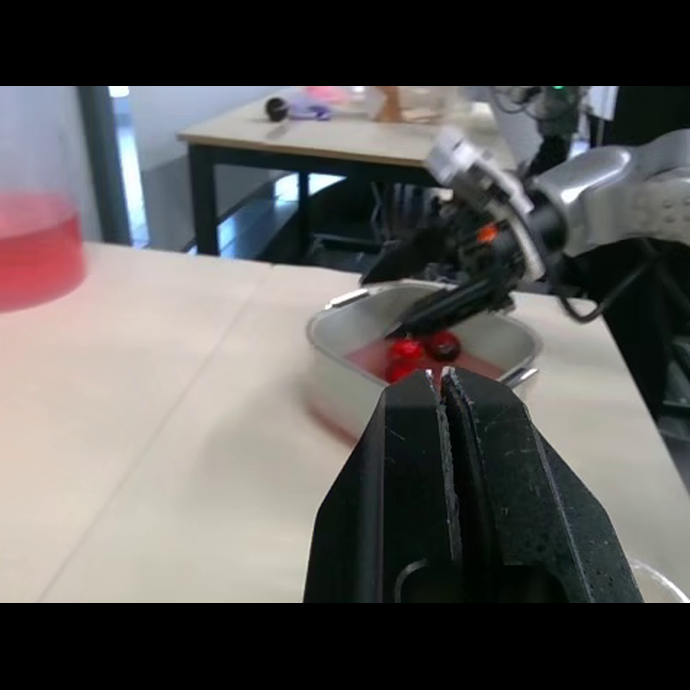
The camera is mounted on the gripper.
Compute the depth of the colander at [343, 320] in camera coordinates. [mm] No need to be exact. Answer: 432 millimetres from the camera.
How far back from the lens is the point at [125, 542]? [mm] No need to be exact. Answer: It's 343 millimetres away.
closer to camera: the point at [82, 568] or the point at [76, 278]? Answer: That would be the point at [82, 568].
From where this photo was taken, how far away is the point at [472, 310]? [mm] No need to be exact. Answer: Roughly 376 millimetres from the viewpoint.
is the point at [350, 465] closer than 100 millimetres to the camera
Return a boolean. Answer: True
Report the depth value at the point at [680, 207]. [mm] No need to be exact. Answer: It's roughly 333 millimetres from the lens.
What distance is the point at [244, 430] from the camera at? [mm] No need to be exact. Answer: About 433 millimetres.
